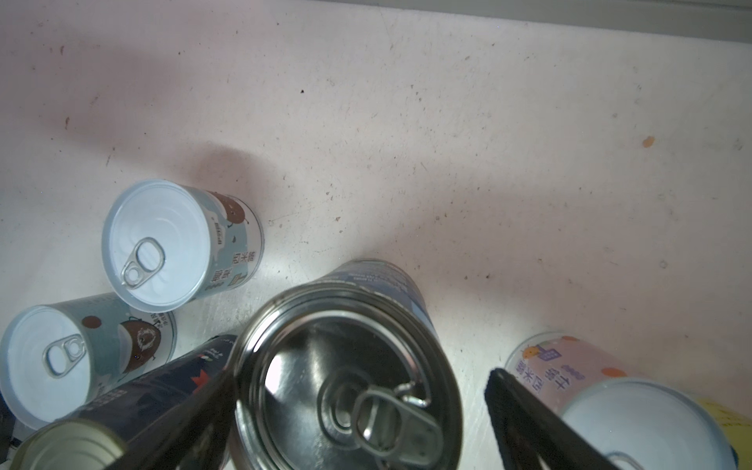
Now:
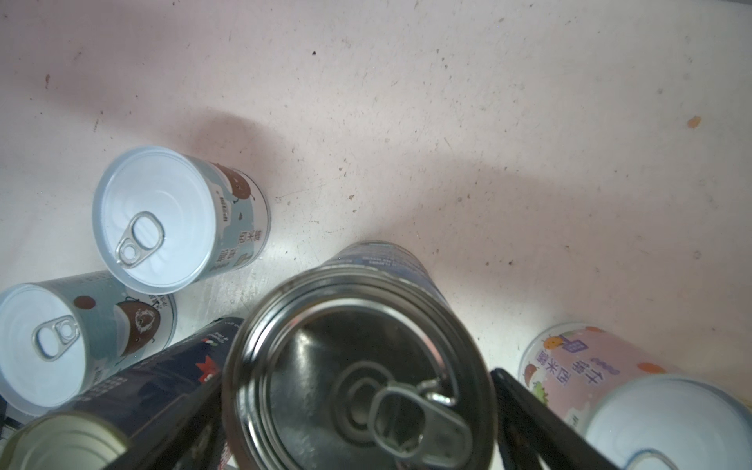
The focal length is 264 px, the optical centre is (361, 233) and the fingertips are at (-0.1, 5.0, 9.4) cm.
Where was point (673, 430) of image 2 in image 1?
[636, 432]
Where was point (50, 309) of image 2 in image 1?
[60, 329]
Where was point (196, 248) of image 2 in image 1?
[193, 269]
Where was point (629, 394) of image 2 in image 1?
[593, 398]
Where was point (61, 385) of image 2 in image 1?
[66, 401]
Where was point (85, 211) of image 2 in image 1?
[95, 238]
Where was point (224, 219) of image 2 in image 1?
[218, 242]
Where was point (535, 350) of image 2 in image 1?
[515, 360]
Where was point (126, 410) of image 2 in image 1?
[125, 418]
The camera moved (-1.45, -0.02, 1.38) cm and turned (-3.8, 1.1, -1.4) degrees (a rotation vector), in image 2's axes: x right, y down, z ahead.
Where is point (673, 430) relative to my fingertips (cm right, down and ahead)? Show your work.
Match in image 1: (636, 432)
Lens distortion: small
Corrected for the turn = (636, 432) rotated by (3.8, -1.1, 1.4) degrees = (609, 409)
Parallax in x = 609 - 673 = -64 px
Pixels from centre = 609 - 361 = 248 px
Depth = (focal length * move right - pixels from centre * move ahead) / parallax = (264 * (-1.45) - 248 * 1.38) / (-64) = (-382.8 - 342.24) / (-64) = -725.04 / (-64) = 11.3 cm
Right of the camera ~ 13.4 cm
Down from the camera ~ 7.9 cm
From the fingertips = (right, down, depth) - fingertips = (13.4, 7.9, 11.3) - (-0.1, 5.0, 9.4) = (13.5, 2.9, 1.9) cm
If I closed now, would that point be between the fingertips? no
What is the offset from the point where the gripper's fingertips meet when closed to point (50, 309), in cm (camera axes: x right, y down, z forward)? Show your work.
Match in image 1: (60, 329)
Lens distortion: small
Corrected for the turn = (60, 329) rotated by (3.8, -1.1, 1.4) degrees = (53, 304)
Parallax in y = 304 - 309 = -5 px, too small to triangulate
Estimated depth ~ 15.4 cm
Right of the camera ~ -18.2 cm
Down from the camera ~ 4.2 cm
From the fingertips = (right, down, depth) - fingertips = (-18.2, 4.2, 15.4) - (-0.1, 5.0, 9.4) = (-18.1, -0.8, 6.0) cm
If I closed now, would that point be between the fingertips? no
